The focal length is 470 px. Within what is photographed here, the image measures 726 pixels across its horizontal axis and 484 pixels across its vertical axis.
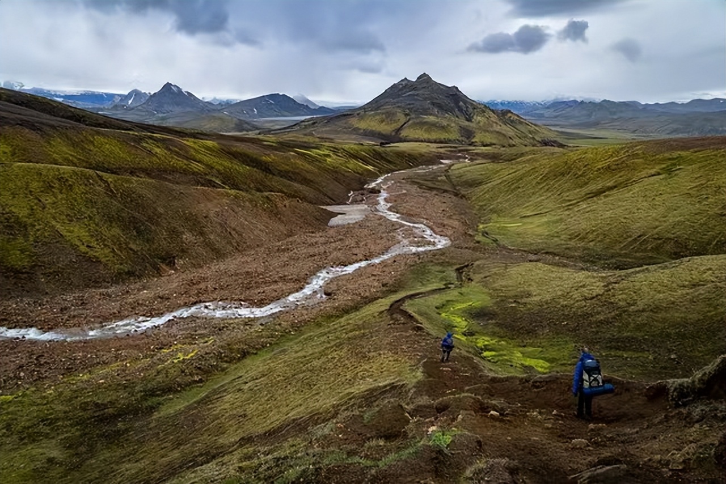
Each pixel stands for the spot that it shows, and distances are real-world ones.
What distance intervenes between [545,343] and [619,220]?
45859 millimetres

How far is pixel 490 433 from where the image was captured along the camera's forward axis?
18672mm

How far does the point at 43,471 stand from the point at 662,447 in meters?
30.0

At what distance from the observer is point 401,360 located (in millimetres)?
30516

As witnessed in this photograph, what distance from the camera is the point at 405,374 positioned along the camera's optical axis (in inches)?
1077

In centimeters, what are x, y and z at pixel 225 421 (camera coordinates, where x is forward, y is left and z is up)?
(2777, 819, -1072)

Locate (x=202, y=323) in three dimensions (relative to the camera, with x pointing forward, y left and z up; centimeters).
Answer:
(4588, 1577, -801)

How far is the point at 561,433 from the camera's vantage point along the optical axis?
19.1 meters

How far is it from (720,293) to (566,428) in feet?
77.6

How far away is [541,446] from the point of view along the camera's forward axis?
1767cm

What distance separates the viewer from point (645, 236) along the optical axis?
64.6 metres

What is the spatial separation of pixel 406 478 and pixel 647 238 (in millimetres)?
62367

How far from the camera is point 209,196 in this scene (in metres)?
79.1

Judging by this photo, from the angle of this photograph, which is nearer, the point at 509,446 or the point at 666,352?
the point at 509,446

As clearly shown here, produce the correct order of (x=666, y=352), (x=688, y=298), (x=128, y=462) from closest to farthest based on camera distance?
(x=128, y=462), (x=666, y=352), (x=688, y=298)

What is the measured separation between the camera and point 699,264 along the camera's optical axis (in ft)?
137

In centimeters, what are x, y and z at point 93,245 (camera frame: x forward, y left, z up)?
(5753, 3328, -45)

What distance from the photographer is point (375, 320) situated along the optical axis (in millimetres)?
40719

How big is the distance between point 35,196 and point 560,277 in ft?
215

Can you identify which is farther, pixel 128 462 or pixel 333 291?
pixel 333 291

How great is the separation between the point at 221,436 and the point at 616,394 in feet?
66.6

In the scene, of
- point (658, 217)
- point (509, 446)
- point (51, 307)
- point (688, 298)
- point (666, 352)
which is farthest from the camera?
point (658, 217)

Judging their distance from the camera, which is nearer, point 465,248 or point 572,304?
point 572,304
